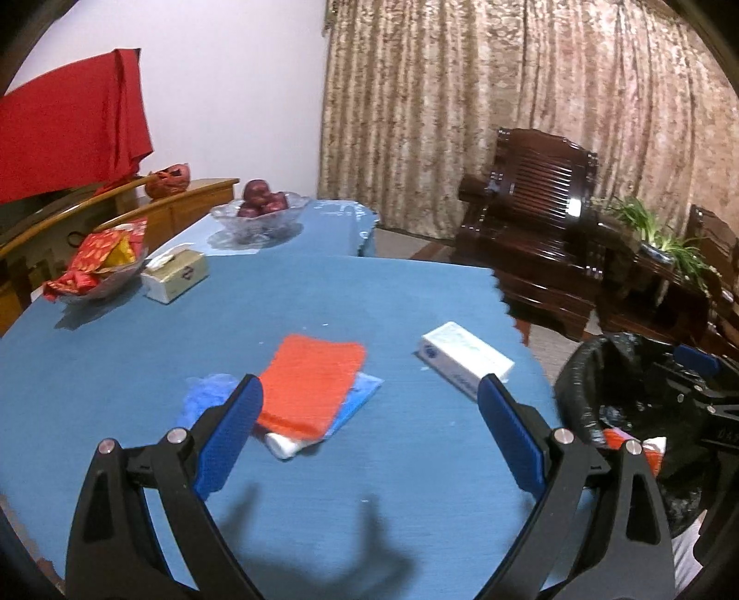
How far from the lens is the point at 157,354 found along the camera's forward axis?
319 millimetres

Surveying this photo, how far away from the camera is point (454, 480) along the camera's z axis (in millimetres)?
213

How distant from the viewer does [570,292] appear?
1.126m

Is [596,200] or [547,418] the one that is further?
[596,200]

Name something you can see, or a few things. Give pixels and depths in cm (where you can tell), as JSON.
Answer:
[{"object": "bin", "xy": [614, 369]}, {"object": "white box", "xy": [467, 360], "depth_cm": 30.4}, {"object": "plant", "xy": [660, 235]}, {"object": "tissue box", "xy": [175, 274], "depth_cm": 42.4}, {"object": "blue table", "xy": [323, 295], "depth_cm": 46.6}, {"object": "crumpled blue glove", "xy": [202, 396], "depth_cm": 22.4}]

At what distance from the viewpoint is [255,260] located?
0.574 m

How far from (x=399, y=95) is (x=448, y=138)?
1.806 feet

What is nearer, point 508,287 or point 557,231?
point 508,287

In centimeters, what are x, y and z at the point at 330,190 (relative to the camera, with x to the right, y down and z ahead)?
(-38.6, -106.5, 252.3)

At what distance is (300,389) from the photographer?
0.259 meters

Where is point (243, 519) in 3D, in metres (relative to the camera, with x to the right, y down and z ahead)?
(-0.107, 0.180, 0.168)

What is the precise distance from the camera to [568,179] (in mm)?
1373

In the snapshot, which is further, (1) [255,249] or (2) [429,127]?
(2) [429,127]

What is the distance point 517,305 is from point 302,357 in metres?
1.386

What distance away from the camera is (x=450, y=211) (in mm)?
2129

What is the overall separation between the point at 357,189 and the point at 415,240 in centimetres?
71.3

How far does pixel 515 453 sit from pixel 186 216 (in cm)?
150.0

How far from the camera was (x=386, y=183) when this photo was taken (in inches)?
88.58
